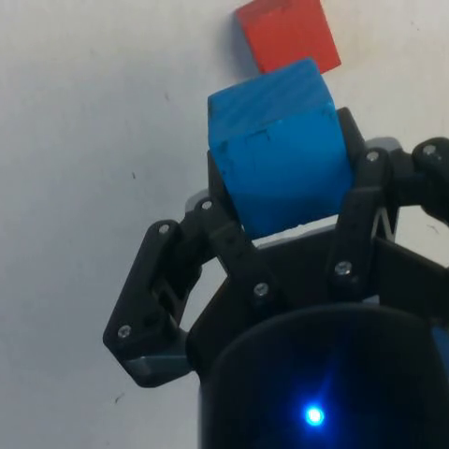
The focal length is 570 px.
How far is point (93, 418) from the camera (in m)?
0.59
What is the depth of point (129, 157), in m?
0.44
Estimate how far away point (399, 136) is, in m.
0.44
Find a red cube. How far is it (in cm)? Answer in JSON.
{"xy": [285, 34], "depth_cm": 35.5}
